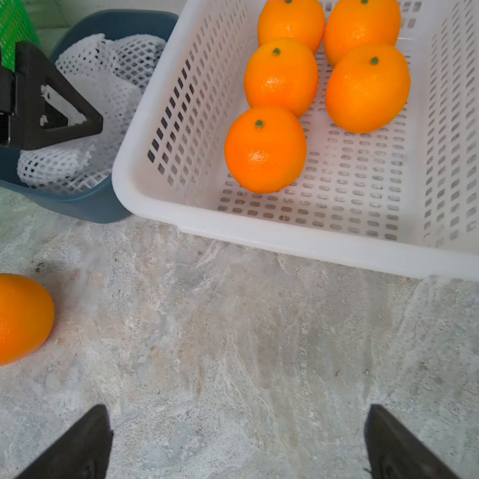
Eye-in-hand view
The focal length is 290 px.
Measured from the fingertips in the gripper frame, the white basket at x=441, y=195 lies 17 centimeters to the right, 2 centimeters up and 17 centimeters forward.
To center on the blue bin at x=95, y=206, the arm must translate left.
Along the tool axis, the blue bin at x=95, y=206 sits beyond the tool tip by 20 centimeters.
Aligning the TCP with the orange at x=1, y=322 requires a shift to the left.
The depth at the orange at x=1, y=322 is 24 centimeters.
